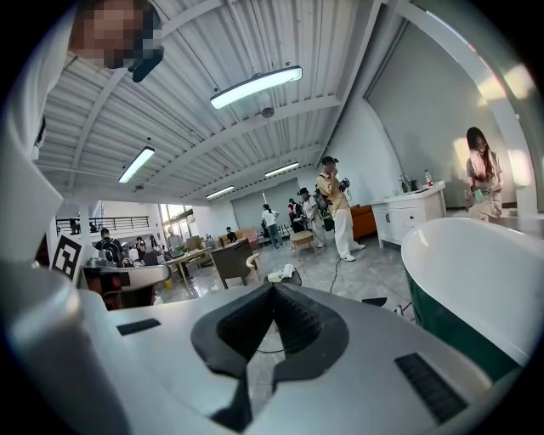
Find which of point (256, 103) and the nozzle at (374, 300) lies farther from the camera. point (256, 103)
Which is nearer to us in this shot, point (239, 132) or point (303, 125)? point (239, 132)
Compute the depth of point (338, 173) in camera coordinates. 368 cm
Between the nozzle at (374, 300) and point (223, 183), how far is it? 480 cm
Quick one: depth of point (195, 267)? 433 cm
